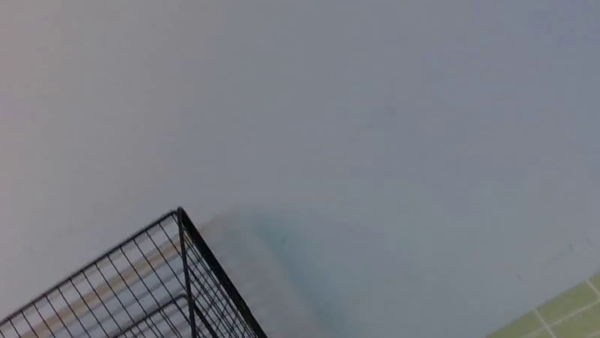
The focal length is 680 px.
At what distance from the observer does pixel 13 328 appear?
1.928ft

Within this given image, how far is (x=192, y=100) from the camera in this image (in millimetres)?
545

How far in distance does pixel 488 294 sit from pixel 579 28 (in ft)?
0.73

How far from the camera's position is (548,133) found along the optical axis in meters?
0.55

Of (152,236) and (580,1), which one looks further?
(152,236)

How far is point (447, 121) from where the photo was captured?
1.800 ft

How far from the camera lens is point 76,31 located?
20.96 inches

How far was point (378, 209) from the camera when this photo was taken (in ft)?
1.86

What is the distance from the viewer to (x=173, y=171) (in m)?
0.56

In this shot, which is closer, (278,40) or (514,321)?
(278,40)

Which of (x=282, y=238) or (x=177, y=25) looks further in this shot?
(x=282, y=238)

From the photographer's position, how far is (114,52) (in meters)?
0.54

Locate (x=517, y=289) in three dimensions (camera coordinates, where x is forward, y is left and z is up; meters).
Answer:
(0.581, -0.185, -0.103)

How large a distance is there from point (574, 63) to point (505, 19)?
2.52 inches

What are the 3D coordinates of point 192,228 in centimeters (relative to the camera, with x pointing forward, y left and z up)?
(55.2, 8.8, -4.9)

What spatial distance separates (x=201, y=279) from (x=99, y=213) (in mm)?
103

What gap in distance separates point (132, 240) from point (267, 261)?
0.382 feet

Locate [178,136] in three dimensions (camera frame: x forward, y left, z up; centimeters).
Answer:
(55.1, 9.8, 2.7)

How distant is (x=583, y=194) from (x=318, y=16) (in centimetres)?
25.8

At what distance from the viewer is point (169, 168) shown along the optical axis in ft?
1.83

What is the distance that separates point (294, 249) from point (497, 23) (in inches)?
9.41
